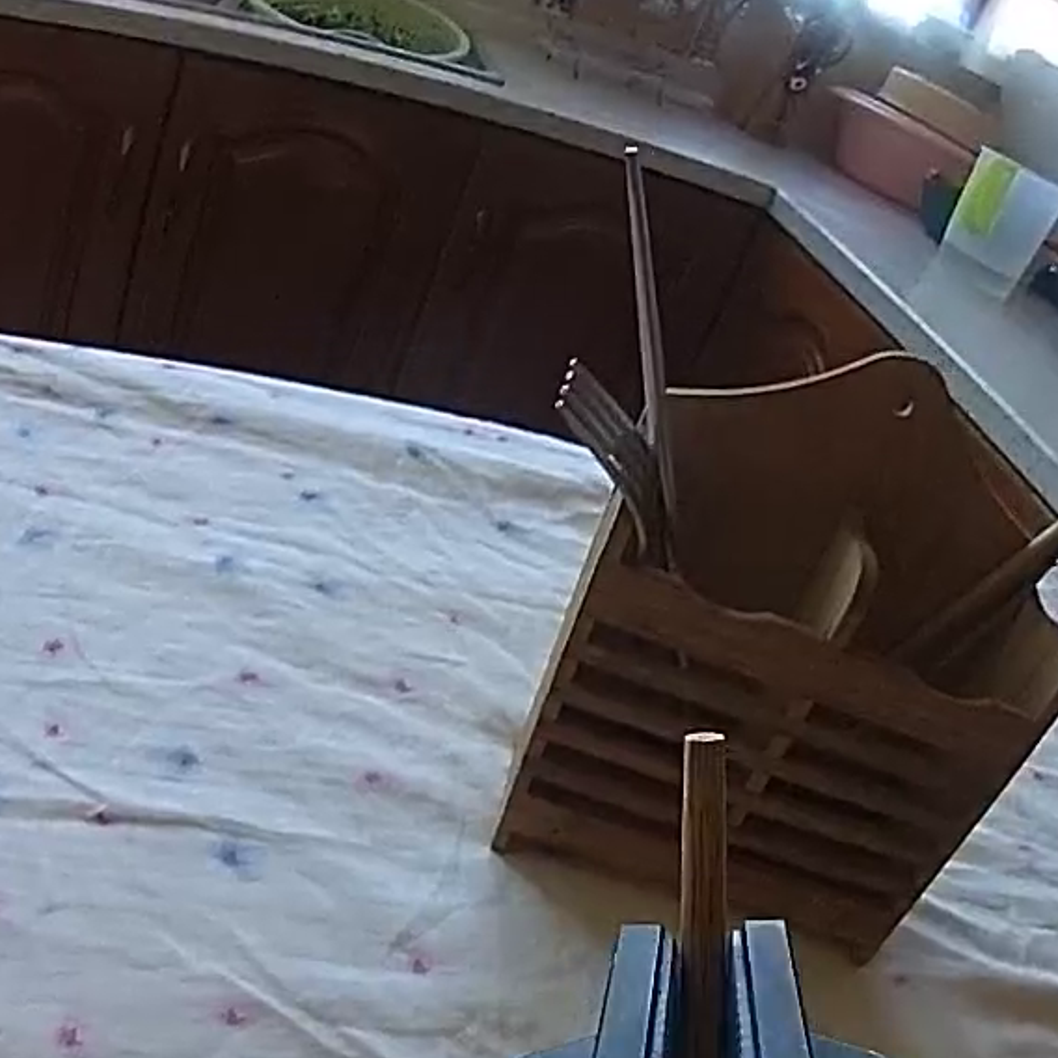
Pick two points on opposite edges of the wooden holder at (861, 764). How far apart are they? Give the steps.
True size ≈ 14.6 cm
Edges: (588, 559), (1045, 731)
Apparent size = sqrt((1045 - 588)^2 + (731 - 559)^2) = 488 px
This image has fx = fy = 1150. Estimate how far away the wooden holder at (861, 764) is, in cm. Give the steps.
Depth = focal length * true size / apparent size = 1150 * 14.6 / 488 = 34.4 cm
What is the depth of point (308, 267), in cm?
123.0
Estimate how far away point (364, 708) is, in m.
0.40
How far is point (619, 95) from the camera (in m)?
1.43
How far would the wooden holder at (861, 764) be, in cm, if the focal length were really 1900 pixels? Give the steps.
Depth = focal length * true size / apparent size = 1900 * 14.6 / 488 = 56.8 cm
